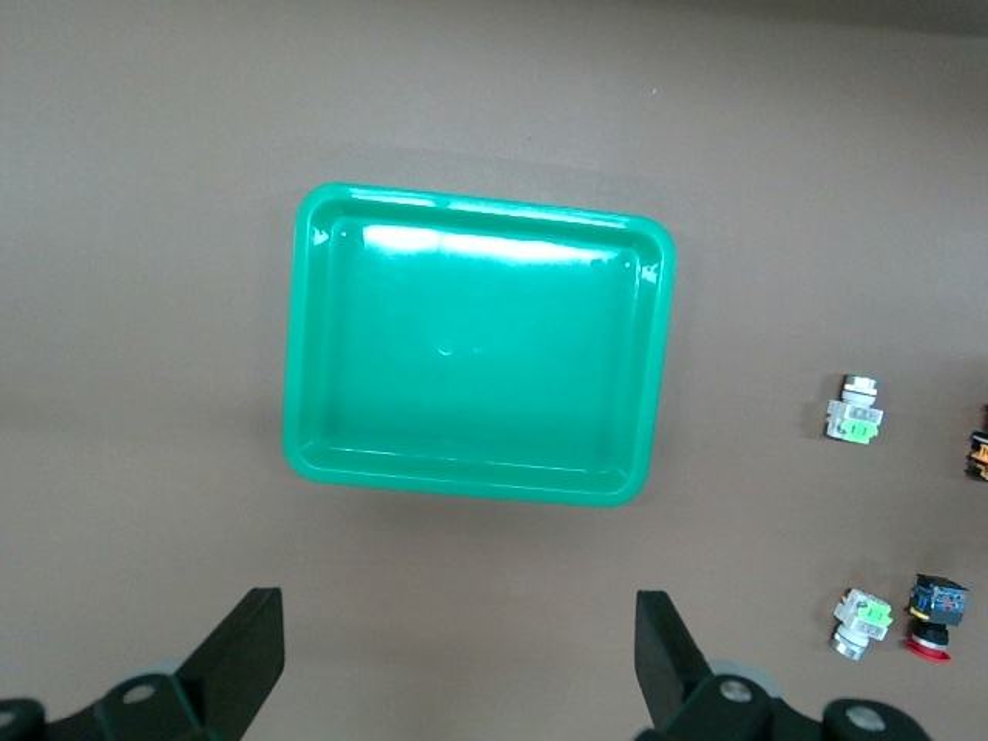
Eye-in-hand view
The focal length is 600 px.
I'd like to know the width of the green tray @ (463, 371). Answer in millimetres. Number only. 333
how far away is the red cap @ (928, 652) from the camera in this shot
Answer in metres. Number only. 0.594
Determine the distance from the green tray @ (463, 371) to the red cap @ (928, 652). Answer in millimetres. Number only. 542
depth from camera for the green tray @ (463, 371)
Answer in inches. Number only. 22.0
